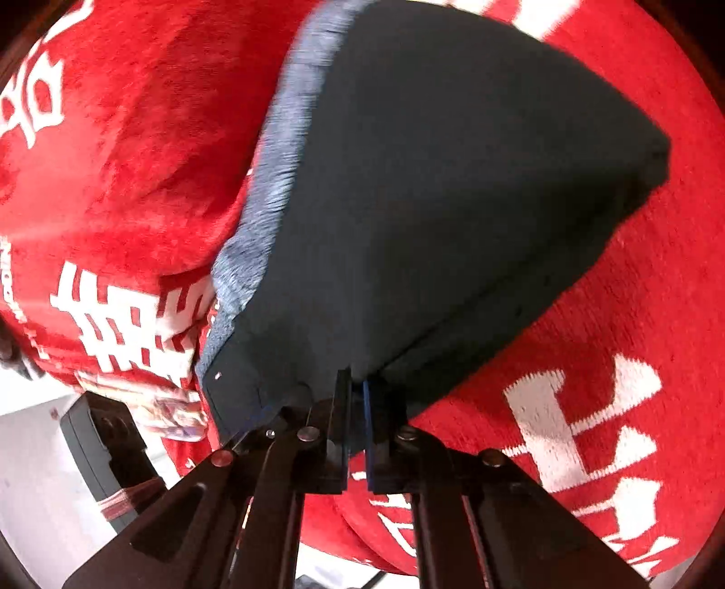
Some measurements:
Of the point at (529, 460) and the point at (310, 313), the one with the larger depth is the point at (310, 313).
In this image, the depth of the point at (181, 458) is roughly 736 mm.
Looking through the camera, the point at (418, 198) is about 96 mm away.
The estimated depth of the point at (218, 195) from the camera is 269 mm.
